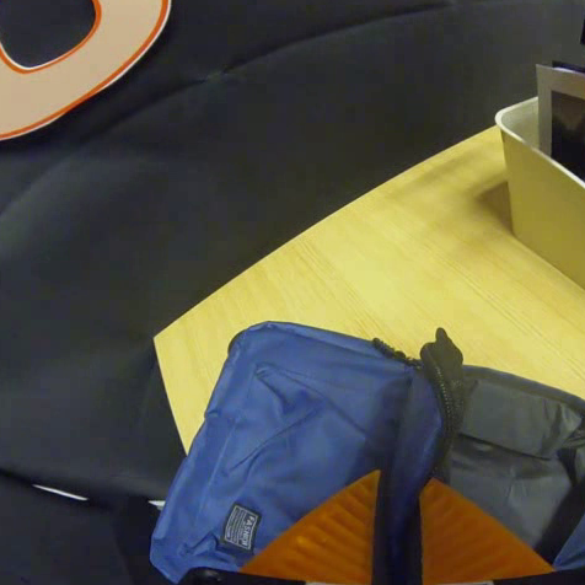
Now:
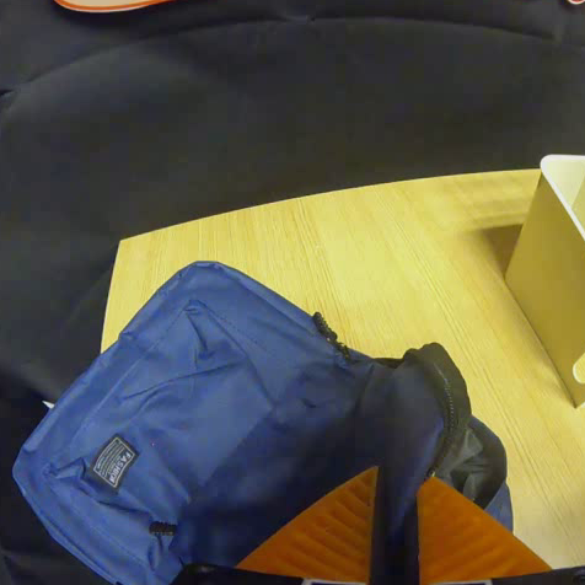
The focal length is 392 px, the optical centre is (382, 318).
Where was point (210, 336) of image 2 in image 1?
[287, 390]
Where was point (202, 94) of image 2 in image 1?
[162, 178]
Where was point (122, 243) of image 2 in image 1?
[156, 340]
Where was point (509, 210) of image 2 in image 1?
[492, 172]
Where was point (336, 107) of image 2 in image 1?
[287, 143]
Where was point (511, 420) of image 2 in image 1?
[575, 362]
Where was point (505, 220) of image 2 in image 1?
[492, 182]
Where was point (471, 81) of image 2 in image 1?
[393, 72]
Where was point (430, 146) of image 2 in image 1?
[388, 144]
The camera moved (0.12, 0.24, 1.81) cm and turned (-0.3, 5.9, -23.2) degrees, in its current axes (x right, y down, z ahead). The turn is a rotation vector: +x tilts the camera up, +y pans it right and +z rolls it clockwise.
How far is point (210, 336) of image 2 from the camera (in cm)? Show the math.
In image 1: (287, 390)
Lens distortion: too large to triangulate
Depth ≈ 29.6 cm
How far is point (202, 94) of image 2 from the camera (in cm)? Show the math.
In image 1: (162, 178)
Lens distortion: too large to triangulate
Depth ≈ 34.0 cm
